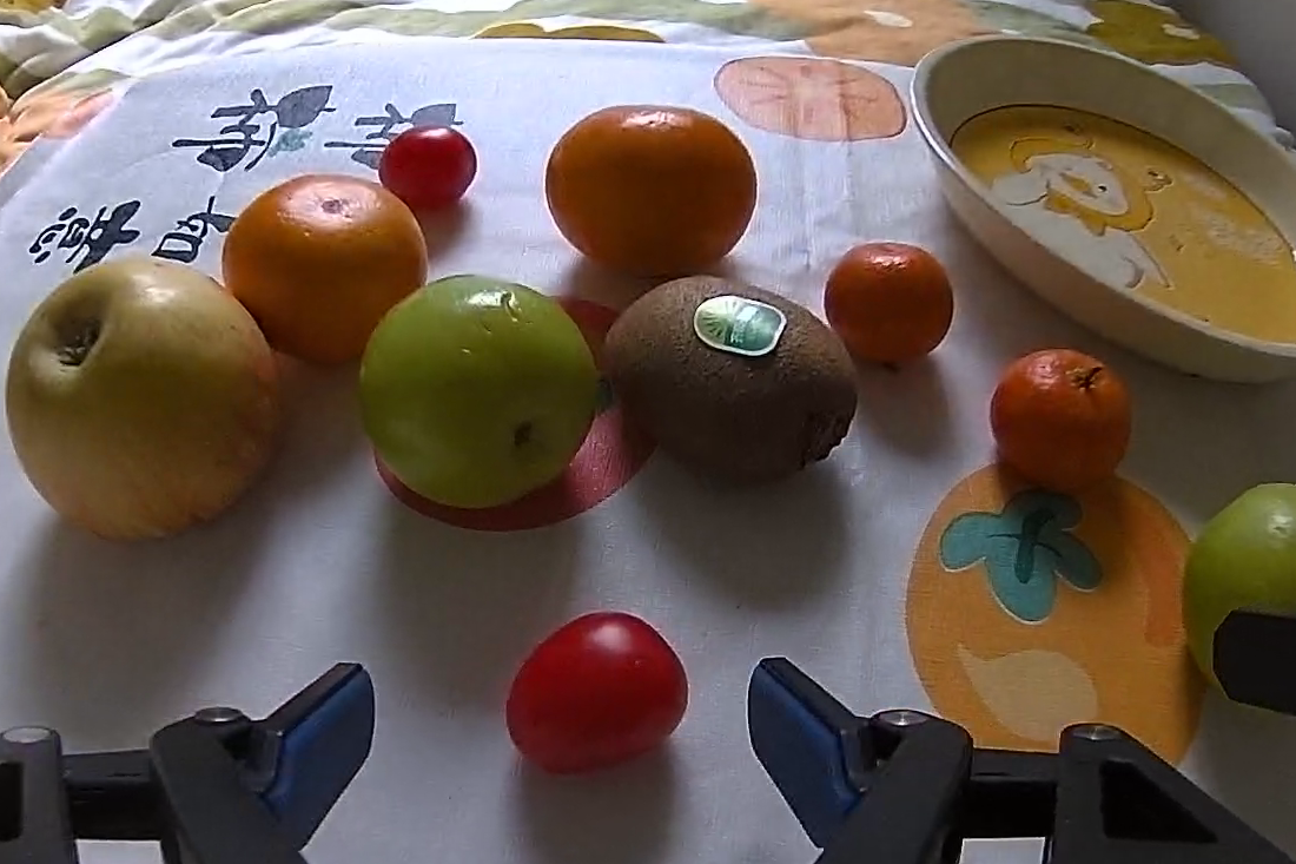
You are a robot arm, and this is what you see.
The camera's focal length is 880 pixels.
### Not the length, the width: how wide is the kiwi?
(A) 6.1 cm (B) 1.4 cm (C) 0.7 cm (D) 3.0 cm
(A)

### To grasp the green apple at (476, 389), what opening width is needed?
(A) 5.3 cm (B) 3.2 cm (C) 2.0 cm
(A)

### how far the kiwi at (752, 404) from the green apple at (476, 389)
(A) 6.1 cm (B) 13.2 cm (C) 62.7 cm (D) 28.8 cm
(A)

